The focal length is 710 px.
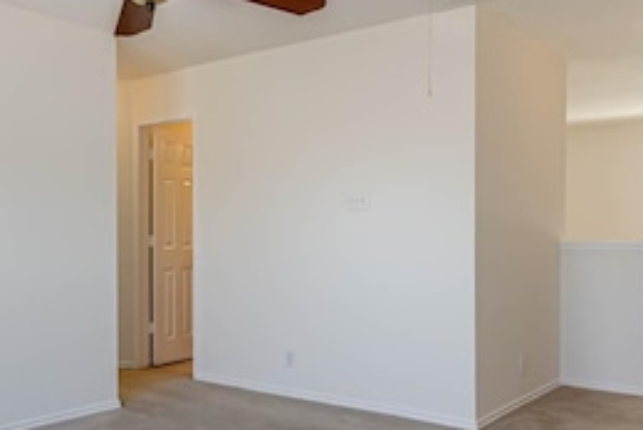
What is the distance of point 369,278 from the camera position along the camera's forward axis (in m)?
4.93

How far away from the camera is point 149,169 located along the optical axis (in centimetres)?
620

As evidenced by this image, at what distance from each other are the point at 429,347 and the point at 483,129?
4.58ft

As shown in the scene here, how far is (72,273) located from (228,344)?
1.54m

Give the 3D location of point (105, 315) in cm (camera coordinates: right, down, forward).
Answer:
(-149, 69, 468)

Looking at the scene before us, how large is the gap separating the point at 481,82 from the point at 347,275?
4.96 ft

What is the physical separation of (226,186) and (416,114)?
5.32ft

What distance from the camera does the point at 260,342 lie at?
539 centimetres

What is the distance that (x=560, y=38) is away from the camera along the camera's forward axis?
17.7 ft

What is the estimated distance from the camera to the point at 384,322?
4.86 meters

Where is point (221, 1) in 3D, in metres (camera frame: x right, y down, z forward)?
(-0.60, -1.23, 4.10)

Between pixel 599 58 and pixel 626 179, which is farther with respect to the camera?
pixel 626 179

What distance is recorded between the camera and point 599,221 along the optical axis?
9928mm

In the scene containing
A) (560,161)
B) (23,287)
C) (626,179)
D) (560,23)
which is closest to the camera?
(23,287)

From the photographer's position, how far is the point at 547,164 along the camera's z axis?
225 inches

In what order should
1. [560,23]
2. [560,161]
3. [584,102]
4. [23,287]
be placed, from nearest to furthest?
[23,287]
[560,23]
[560,161]
[584,102]

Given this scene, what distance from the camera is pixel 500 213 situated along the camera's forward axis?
194 inches

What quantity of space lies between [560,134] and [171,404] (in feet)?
11.9

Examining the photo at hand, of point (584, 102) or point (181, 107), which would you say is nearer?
point (181, 107)

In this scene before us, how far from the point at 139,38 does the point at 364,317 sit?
8.11ft

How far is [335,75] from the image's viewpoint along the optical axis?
16.7 feet

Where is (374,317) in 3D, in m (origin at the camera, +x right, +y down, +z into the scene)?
(0.32, 0.69, 4.90)

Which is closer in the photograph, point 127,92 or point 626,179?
point 127,92
